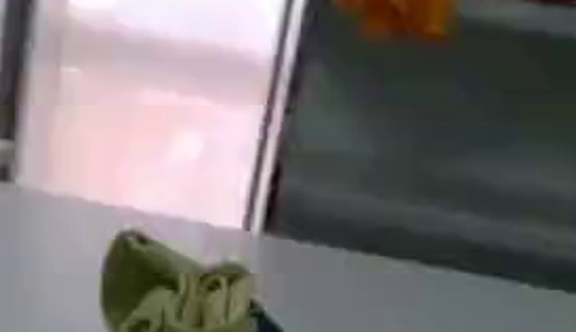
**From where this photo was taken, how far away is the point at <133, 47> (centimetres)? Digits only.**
176.1

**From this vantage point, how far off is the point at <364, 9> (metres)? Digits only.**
1.184

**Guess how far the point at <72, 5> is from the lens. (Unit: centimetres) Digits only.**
174.8

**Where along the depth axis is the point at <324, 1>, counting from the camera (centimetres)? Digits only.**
152.1

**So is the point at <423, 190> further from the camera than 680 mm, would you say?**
yes

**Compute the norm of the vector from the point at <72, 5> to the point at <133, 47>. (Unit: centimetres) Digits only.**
19.5

